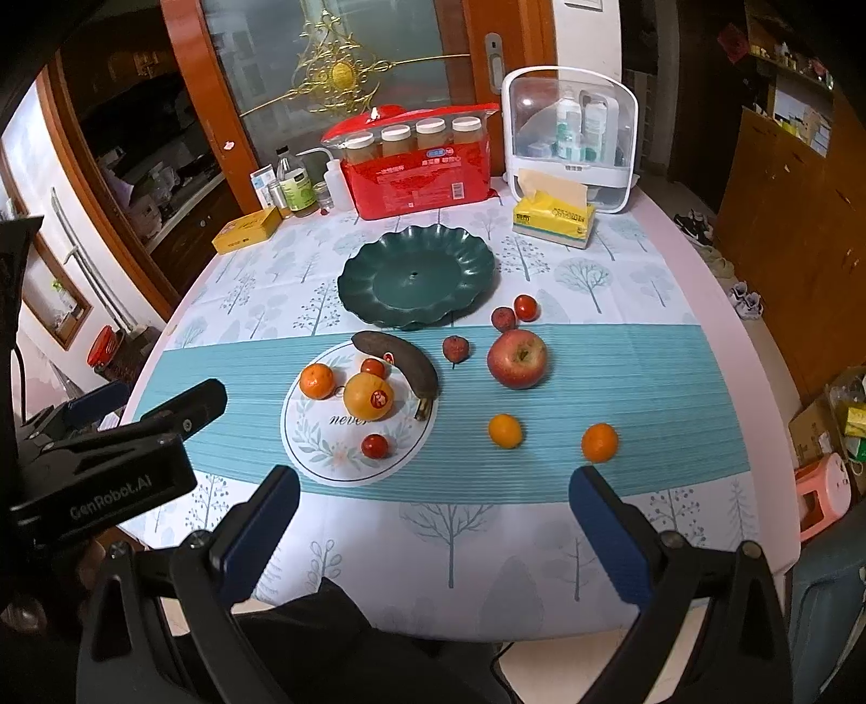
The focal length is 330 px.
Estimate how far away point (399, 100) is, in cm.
58.9
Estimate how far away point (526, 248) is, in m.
0.51
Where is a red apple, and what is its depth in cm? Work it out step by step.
Pixel: (518, 355)
Endpoints: (499, 381), (538, 337)
Span in the image = sqrt((538 - 499)**2 + (381 - 337)**2) = 59 px
Actual span ~ 6.3 cm
Depth = focal length * actual span / span in the image = 330 * 6.3 / 59 = 35.2 cm
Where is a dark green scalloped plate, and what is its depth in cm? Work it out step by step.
Pixel: (416, 274)
Endpoints: (339, 298), (492, 254)
Span in the image = sqrt((492 - 339)**2 + (298 - 254)**2) = 159 px
Actual span ~ 24.1 cm
Depth = focal length * actual span / span in the image = 330 * 24.1 / 159 = 50.0 cm
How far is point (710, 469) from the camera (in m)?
0.27
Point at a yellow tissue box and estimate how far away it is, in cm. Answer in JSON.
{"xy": [254, 228], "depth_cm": 67.0}
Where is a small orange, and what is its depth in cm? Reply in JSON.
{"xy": [599, 443], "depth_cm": 28.3}
